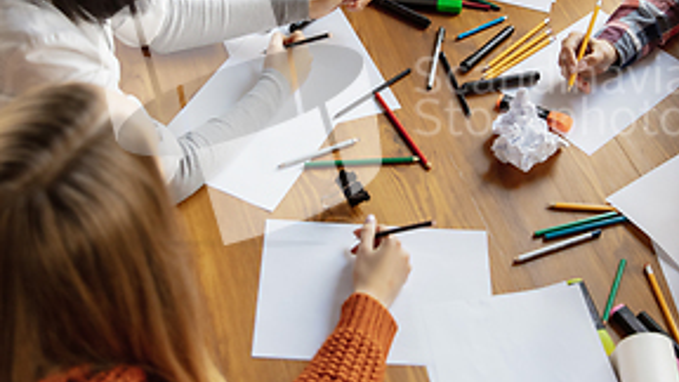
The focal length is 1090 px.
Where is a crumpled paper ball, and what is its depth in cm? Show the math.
Position in the image: (524, 135)
Endpoints: (512, 100), (534, 163)
Size in pixels = sqrt((534 - 512)^2 + (163 - 100)^2) = 67 px
True size ≈ 8.4 cm
Depth = focal length * true size / size in pixels = 1090 * 8.4 / 67 = 136.7 cm
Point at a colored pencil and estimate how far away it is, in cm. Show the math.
Position in the image: (364, 161)
Endpoints: (305, 166), (418, 159)
Size in pixels = sqrt((418 - 305)^2 + (166 - 159)^2) = 113 px
True size ≈ 14.1 cm
Depth = focal length * true size / size in pixels = 1090 * 14.1 / 113 = 136.0 cm
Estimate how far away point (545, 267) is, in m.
1.27
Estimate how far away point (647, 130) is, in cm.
144.7
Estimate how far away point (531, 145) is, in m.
1.36
